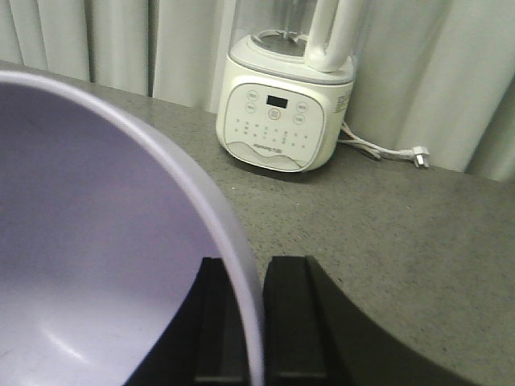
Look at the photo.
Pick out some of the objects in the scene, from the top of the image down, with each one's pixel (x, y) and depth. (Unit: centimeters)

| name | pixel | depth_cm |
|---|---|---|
| white curtain | [438, 75] | 69.8 |
| white blender | [290, 75] | 55.7 |

